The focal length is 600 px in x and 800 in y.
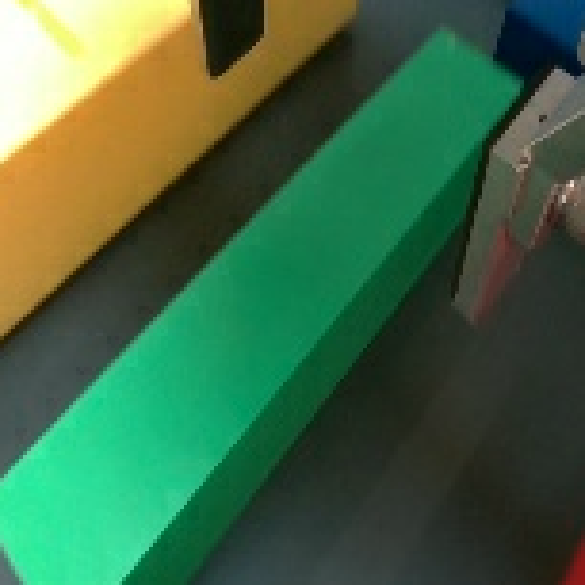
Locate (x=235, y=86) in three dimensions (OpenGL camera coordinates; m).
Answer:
(-0.023, 0.063, -0.241)

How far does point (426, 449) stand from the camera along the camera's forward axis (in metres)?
0.19

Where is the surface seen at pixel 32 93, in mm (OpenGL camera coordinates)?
(-80, 46, -185)

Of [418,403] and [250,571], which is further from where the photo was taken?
[418,403]

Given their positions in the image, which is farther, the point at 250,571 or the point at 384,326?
the point at 384,326

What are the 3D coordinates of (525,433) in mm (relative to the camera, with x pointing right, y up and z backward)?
(78, -35, -196)

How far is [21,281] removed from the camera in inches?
7.88

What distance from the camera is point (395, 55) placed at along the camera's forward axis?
11.02 inches

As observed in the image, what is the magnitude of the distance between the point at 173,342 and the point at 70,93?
6.9cm

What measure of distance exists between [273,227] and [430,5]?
16.5 centimetres

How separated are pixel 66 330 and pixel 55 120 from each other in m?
0.06

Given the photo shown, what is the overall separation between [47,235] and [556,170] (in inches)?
6.25

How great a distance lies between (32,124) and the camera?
17.9cm

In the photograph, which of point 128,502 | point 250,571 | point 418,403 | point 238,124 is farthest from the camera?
point 238,124

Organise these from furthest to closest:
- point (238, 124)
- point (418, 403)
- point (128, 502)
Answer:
1. point (238, 124)
2. point (418, 403)
3. point (128, 502)

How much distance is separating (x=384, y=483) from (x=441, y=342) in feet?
0.15

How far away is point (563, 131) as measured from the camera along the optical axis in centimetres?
10.7

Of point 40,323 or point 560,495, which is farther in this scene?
point 40,323

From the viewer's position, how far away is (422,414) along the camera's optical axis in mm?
199

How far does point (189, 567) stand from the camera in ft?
0.55

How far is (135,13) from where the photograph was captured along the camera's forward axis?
0.667 ft

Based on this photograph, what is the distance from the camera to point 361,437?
19.5 cm

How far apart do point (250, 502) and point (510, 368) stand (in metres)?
0.10
